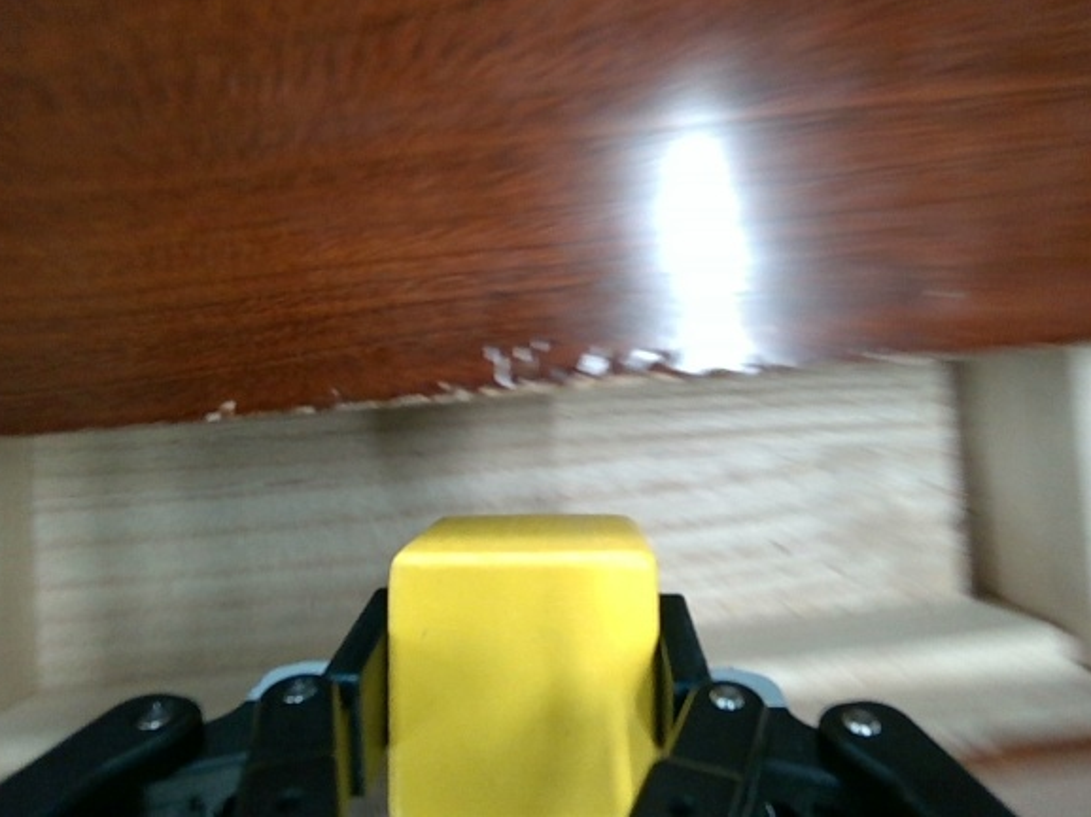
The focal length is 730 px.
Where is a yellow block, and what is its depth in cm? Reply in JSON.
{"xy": [522, 617], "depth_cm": 13.6}
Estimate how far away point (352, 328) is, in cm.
14.7
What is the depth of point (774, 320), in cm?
15.4
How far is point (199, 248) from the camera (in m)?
0.146
